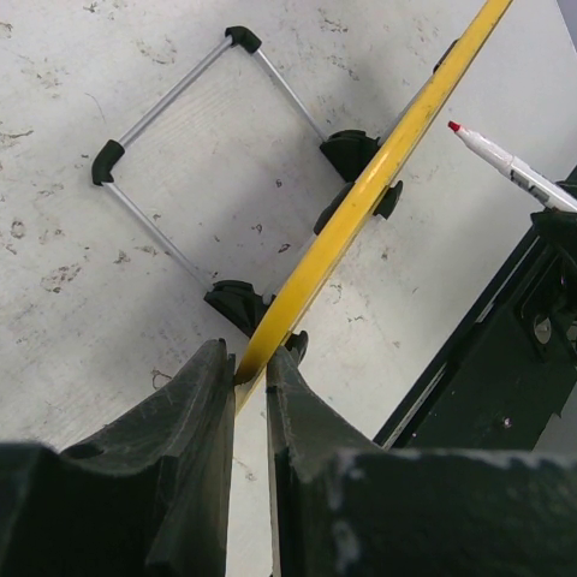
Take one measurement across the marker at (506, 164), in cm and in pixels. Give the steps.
Physical size ≈ 7.5 cm
Edges: (448, 123), (575, 212)
Size in pixels = √((575 - 448)² + (212 - 123)²) = 155 px
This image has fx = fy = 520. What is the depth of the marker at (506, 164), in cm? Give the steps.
Distance from the camera = focal length × physical size / size in pixels = 520 × 7.5 / 155 = 25.2 cm
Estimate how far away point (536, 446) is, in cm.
50.4
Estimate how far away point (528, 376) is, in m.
0.50
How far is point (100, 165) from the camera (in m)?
0.28
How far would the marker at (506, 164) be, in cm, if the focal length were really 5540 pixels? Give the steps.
Distance from the camera = focal length × physical size / size in pixels = 5540 × 7.5 / 155 = 268.1 cm
